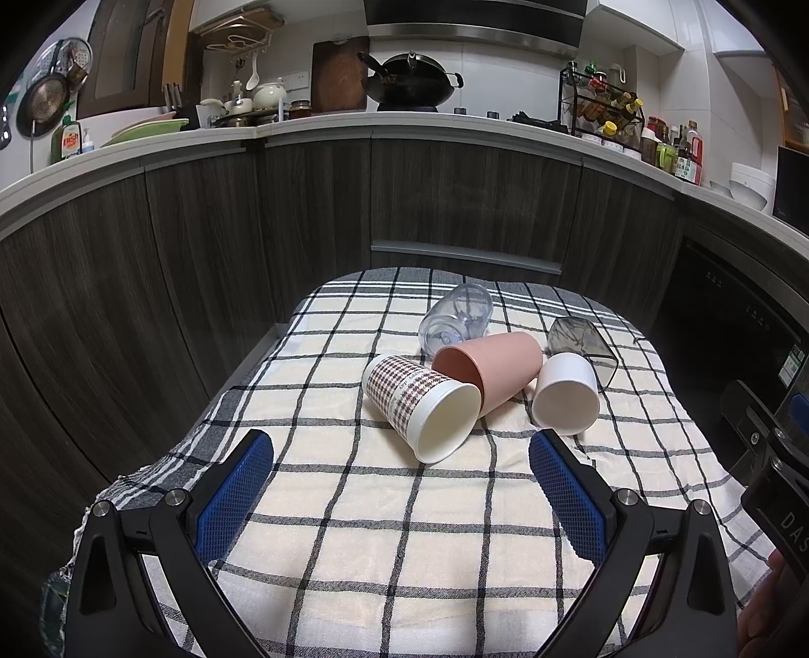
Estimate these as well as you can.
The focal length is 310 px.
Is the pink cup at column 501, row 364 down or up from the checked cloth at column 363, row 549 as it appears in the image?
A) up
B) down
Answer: A
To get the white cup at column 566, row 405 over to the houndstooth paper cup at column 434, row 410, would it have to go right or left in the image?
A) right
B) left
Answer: B
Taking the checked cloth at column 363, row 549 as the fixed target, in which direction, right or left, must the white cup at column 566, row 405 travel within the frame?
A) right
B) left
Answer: B
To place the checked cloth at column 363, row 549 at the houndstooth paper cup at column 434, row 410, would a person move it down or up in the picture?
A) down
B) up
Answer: B
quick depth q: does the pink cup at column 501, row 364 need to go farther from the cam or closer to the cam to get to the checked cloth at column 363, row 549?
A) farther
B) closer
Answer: B
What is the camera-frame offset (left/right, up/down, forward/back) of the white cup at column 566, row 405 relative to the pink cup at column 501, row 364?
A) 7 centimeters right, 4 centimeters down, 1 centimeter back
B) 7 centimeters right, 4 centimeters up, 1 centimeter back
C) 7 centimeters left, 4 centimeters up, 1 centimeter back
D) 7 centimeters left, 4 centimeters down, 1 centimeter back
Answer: A
